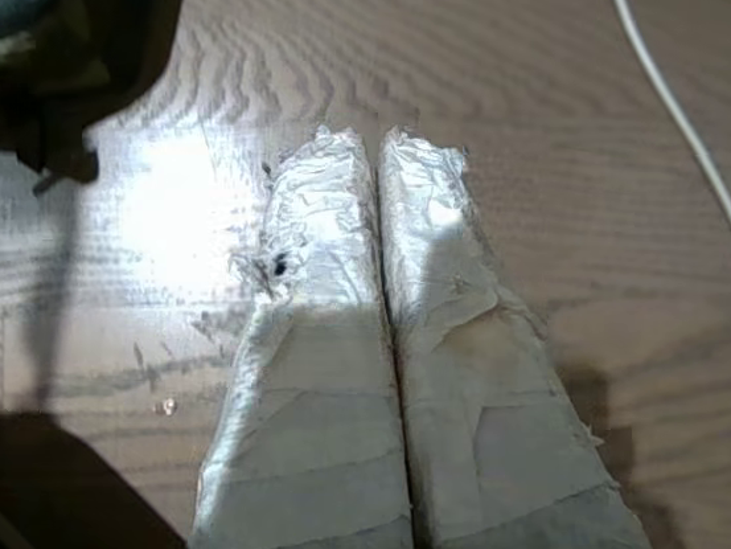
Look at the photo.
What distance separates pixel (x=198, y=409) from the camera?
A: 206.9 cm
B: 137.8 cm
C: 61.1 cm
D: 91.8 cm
C

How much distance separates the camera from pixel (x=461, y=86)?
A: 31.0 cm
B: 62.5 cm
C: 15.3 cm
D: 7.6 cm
B

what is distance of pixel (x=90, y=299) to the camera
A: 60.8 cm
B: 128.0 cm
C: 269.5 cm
A

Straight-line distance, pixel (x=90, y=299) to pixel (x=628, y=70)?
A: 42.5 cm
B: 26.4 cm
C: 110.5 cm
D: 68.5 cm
A

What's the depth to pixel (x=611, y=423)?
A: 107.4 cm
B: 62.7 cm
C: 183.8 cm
B

